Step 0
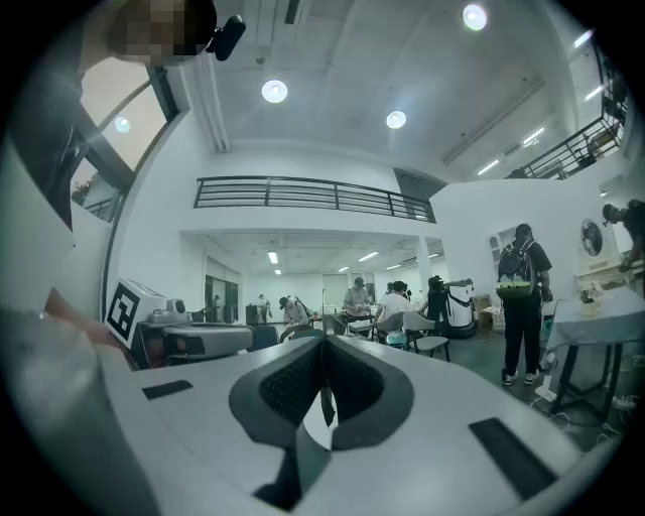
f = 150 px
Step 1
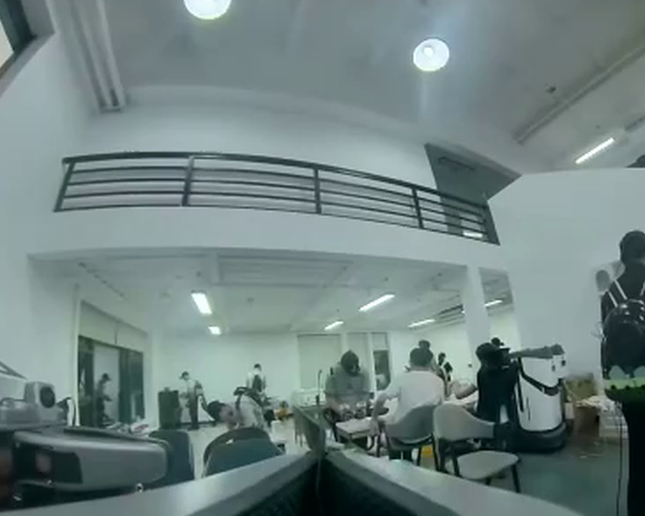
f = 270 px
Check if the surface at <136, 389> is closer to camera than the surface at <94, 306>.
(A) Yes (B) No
(B)

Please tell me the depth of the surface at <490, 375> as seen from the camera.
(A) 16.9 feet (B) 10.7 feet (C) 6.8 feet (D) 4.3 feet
(C)

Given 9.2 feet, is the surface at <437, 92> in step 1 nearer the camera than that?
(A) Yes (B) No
(B)

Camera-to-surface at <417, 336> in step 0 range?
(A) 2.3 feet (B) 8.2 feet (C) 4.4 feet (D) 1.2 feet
(B)

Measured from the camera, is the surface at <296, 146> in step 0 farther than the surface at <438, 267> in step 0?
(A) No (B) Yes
(A)

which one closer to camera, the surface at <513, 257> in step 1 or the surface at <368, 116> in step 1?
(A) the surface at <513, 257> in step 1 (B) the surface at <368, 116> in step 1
(A)

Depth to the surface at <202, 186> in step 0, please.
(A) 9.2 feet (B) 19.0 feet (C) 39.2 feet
(A)

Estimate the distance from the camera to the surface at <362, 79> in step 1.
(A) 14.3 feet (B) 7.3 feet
(A)

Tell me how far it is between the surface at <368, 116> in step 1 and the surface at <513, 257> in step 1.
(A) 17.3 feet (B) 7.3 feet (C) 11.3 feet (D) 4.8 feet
(C)

